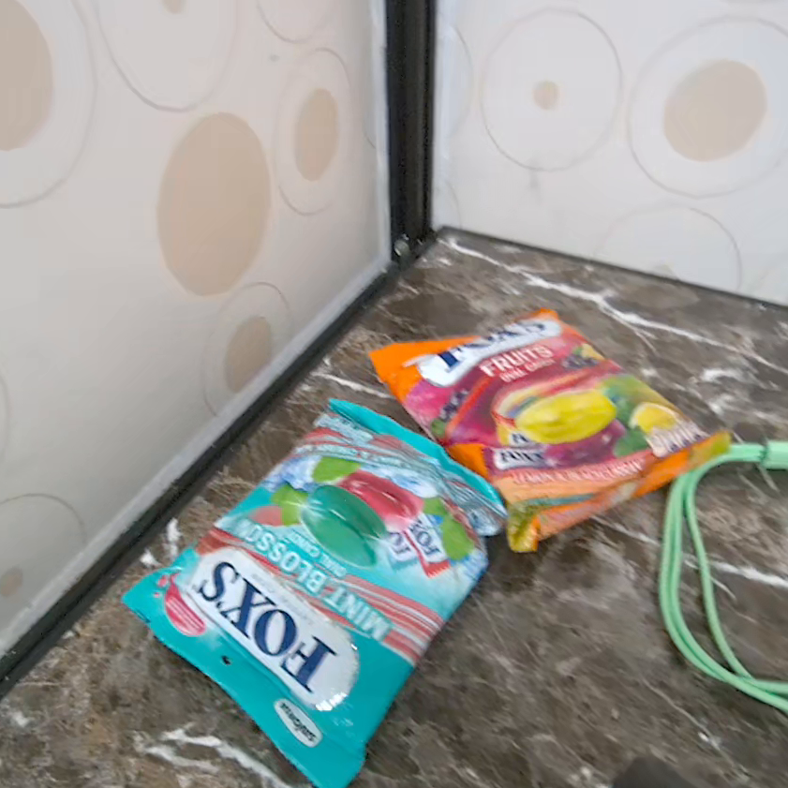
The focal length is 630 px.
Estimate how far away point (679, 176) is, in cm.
45.1
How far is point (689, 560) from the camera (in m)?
0.31
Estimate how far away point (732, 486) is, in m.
0.33
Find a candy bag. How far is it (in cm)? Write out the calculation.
Position in the image: (304, 606)
Edge pixels: (231, 695), (452, 461)
Size in the image = √((452 − 231)² + (695 − 461)²) = 322 px
Physical size ≈ 16.0 cm
Distance = focal length × physical size / size in the image = 630 × 16.0 / 322 = 31.3 cm
